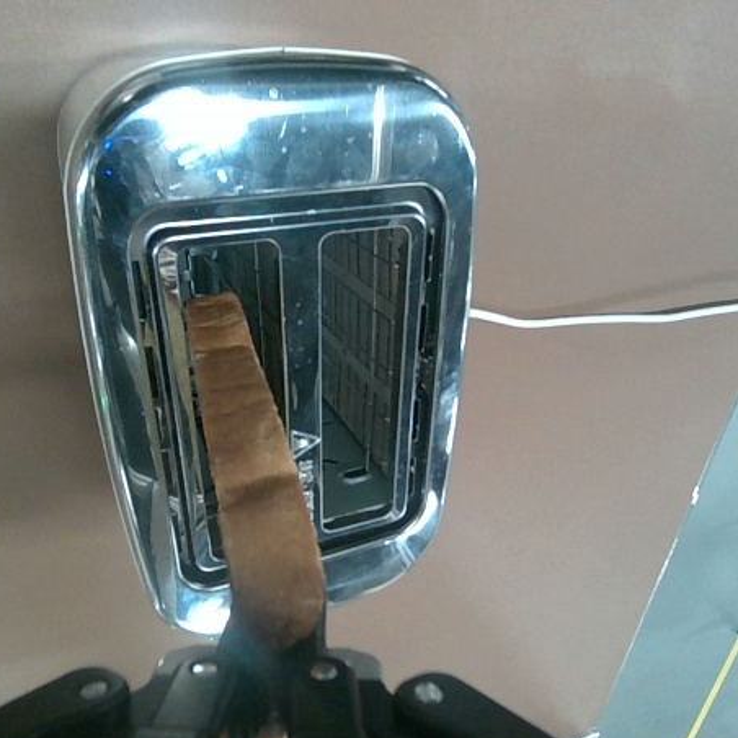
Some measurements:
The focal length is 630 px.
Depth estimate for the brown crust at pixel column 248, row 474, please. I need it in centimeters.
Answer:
15.1
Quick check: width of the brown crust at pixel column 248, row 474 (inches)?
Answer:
0.8
